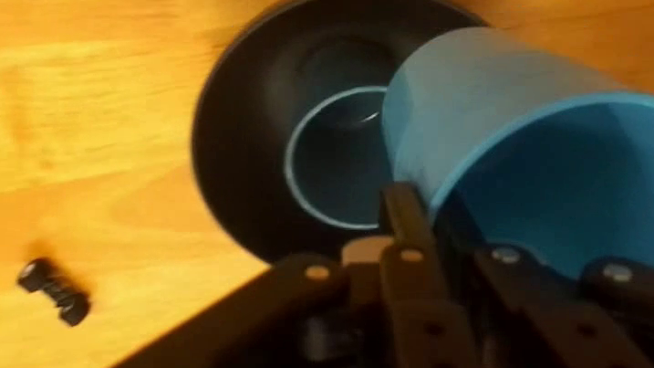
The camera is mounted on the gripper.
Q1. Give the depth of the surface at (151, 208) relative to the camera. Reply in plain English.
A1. 0.418 m.

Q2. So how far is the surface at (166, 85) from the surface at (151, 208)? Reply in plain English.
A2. Somewhere around 0.087 m.

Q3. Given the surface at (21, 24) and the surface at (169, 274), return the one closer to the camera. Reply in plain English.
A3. The surface at (21, 24) is nearer the lens.

